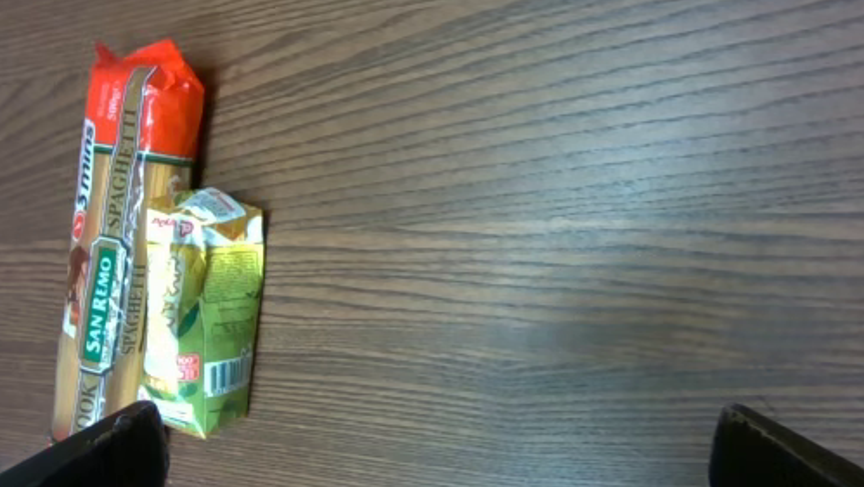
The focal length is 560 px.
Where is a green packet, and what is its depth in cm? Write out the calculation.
Position in the image: (205, 231)
Edge pixels: (197, 433), (207, 189)
Size in the image = √((207 − 197)² + (433 − 189)²) = 244 px
Real size ≈ 13.6 cm
Depth = focal length × real size ÷ size in the image = 560 × 13.6 ÷ 244 = 31.2 cm
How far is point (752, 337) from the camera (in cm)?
25.7
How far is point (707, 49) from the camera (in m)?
0.262
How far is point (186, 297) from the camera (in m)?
0.311
